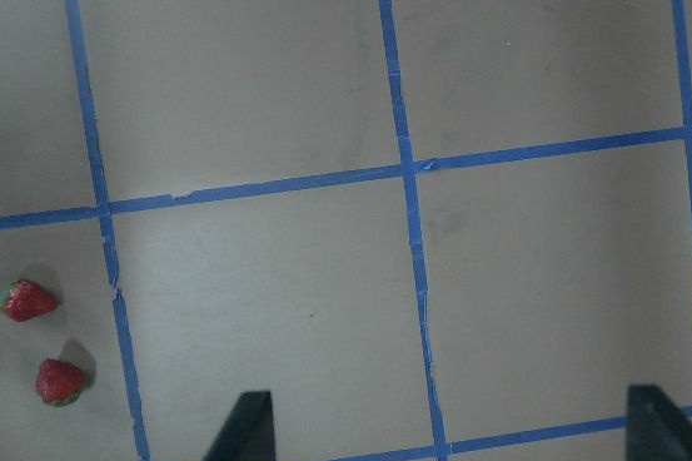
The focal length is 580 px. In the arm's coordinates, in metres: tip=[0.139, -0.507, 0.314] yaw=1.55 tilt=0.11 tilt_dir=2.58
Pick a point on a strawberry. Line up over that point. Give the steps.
Strawberry: pixel (23, 300)
Spot straight below the gripper: (399, 259)
Gap right in the picture ≈ -0.288 m
Gap up in the picture ≈ -0.021 m
Picture right, in the arm's axes = (cos(yaw), sin(yaw)) = (cos(1.55), sin(1.55)) = (0.021, 1.000)
Picture up, in the arm's axes = (-sin(yaw), cos(yaw)) = (-1.000, 0.021)
Move = gap right · picture right + gap up · picture up = -0.288 · (0.021, 1.000) + (-0.021) · (-1.000, 0.021) = (0.015, -0.288) m
New position = tip + move = (0.139, -0.507) + (0.015, -0.288) = (0.154, -0.795) m
Length of the move = √(0.015² + (-0.288)²) = 0.288 m
Lined up before moving (within 0.02 m)? 0.288 ≥ 0.02, so no
